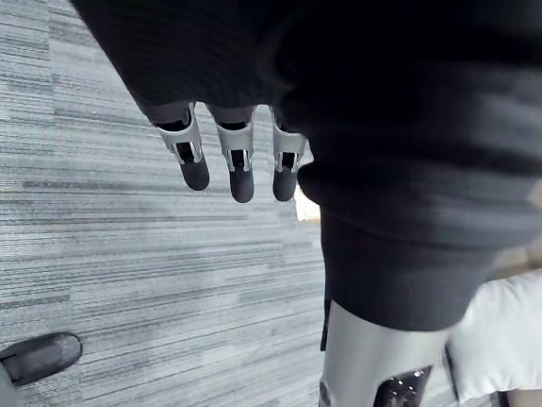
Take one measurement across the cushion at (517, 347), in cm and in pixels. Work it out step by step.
Physical size ≈ 35.2 cm
Endpoints: (504, 278), (526, 388)
Apparent size = sqrt((526 - 504)^2 + (388 - 278)^2) = 112 px
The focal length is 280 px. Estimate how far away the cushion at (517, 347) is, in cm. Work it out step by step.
Distance = focal length * physical size / apparent size = 280 * 35.2 / 112 = 88.0 cm
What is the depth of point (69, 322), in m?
0.506
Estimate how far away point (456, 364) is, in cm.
99.9
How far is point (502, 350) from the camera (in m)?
0.922
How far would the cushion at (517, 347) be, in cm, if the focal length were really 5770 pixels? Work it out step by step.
Distance = focal length * physical size / apparent size = 5770 * 35.2 / 112 = 1813.4 cm
